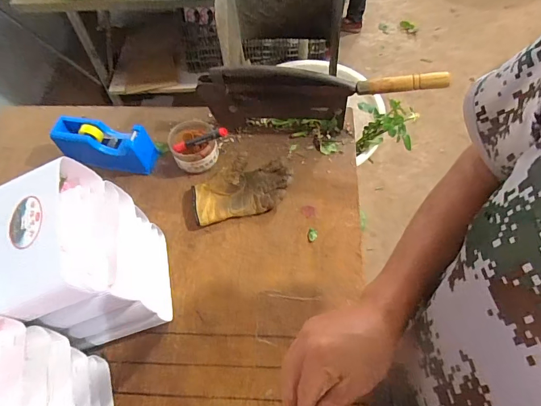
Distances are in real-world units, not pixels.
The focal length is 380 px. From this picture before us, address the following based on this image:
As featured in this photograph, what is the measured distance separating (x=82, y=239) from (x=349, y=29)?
190.4cm

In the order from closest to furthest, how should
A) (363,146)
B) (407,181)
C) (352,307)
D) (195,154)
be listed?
(352,307), (195,154), (363,146), (407,181)

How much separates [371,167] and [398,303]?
4.312 ft

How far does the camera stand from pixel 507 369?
24.9 centimetres

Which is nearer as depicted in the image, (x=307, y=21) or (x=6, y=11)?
(x=307, y=21)

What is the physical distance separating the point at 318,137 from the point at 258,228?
0.850ft

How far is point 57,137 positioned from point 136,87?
0.813m

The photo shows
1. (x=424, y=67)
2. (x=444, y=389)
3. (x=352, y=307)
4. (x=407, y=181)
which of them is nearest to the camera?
(x=444, y=389)

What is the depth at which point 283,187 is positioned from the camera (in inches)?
30.23

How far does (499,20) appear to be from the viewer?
6.292 feet

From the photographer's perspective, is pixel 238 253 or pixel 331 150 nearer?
pixel 238 253

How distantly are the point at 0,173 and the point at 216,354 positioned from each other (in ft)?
2.145

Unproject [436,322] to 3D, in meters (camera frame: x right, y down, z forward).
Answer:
(0.145, 0.104, 0.329)

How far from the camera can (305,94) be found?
2.621 ft

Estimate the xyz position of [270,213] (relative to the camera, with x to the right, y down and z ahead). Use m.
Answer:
(0.001, 0.021, 0.773)

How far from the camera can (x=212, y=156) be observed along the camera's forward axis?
2.719 ft

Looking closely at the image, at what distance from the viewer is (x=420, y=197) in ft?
5.135

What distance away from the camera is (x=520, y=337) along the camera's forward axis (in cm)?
24.0

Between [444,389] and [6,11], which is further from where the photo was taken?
[6,11]

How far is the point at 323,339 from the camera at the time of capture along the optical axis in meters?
0.347

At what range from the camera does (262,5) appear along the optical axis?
3.091ft

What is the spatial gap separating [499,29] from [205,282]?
2.031 metres

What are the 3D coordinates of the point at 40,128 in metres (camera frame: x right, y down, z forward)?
(-0.540, -0.175, 0.905)
